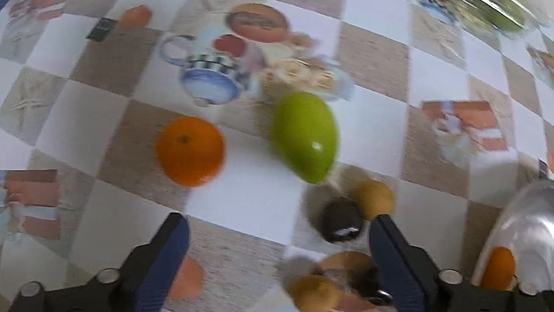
Q1. Suppose the right side of the image were blacked out. Would the orange located at column 189, row 148 be hidden?
A1. No.

Q2. If the orange located at column 189, row 148 and the green fruit located at column 304, row 129 swapped places, would the orange located at column 189, row 148 end up farther left in the picture?
A2. No.

